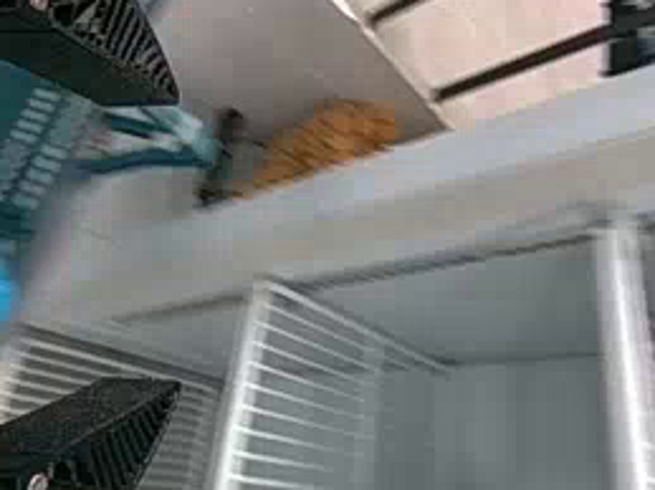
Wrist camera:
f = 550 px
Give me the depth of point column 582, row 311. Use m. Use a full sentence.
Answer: The z-distance from the camera to point column 582, row 311 is 0.472 meters.
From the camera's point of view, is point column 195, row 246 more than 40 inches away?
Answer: No
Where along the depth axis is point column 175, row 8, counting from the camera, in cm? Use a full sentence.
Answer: Relative to the camera, point column 175, row 8 sits at a depth of 117.2 centimeters.
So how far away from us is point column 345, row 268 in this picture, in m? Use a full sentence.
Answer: The distance between the lens and point column 345, row 268 is 0.445 meters.
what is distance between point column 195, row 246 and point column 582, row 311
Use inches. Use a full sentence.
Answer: In the real scene, point column 195, row 246 and point column 582, row 311 are separated by 13.4 inches, point to point.
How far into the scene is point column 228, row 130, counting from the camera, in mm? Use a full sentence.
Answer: Point column 228, row 130 appears at a camera distance of 1461 millimeters.
